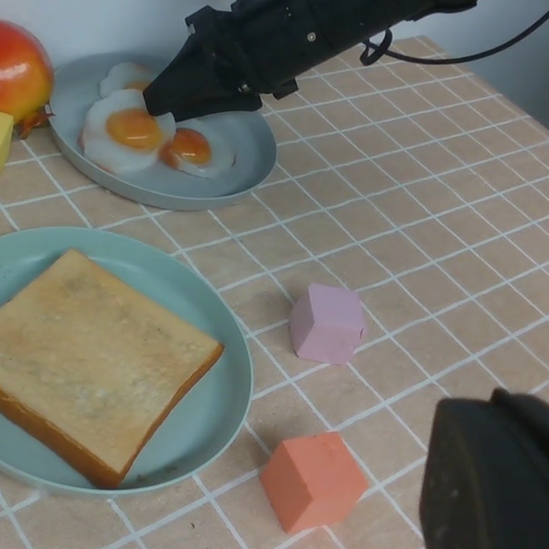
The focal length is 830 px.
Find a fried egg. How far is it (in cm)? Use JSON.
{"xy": [125, 137], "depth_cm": 61.7}
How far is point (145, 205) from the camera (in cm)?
63.6
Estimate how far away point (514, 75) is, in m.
1.137
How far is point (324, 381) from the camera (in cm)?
55.2
